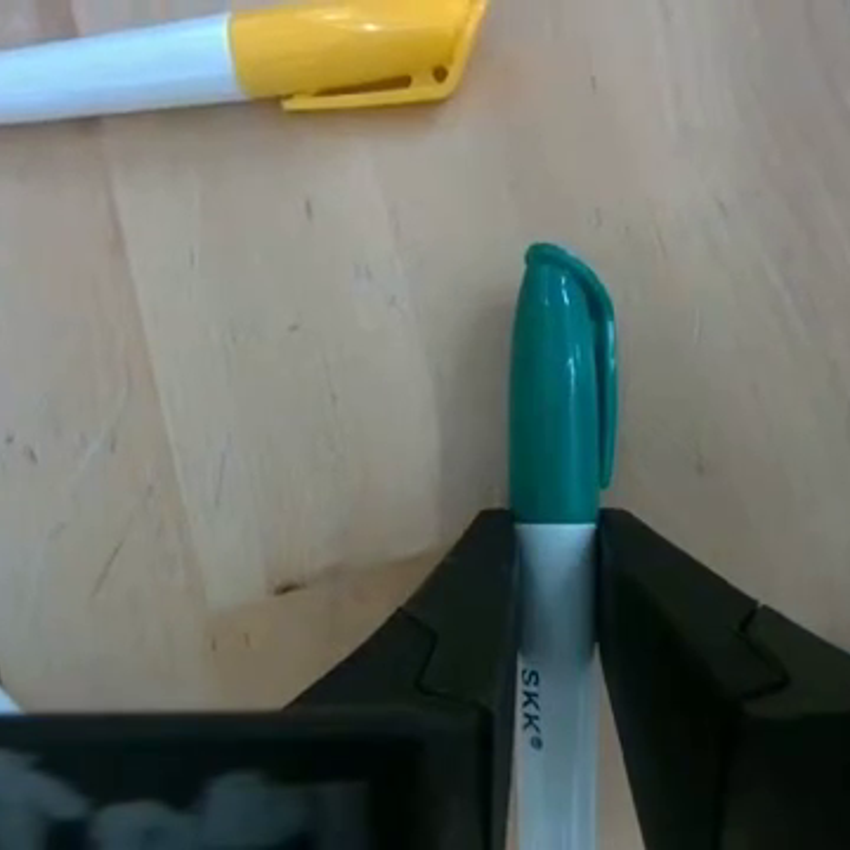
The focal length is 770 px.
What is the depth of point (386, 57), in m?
0.105
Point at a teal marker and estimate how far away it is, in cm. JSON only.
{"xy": [565, 317], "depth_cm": 9.3}
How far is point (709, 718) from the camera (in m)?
0.068
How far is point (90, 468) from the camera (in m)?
0.108
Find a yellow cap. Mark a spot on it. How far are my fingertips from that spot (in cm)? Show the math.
Where the fingertips would meet: pixel (568, 554), depth ≈ 10.9 cm
Yellow cap: pixel (345, 55), depth ≈ 10.4 cm
Forward = object depth - fingertip depth = 10.4 - 10.9 = -0.5 cm
Right of the fingertips ≈ -3.1 cm
Down from the fingertips ≈ -6.8 cm
Distance = √(forward² + right² + down²) = √((-0.5)² + (-3.1)² + (-6.8)²) = 7.5 cm
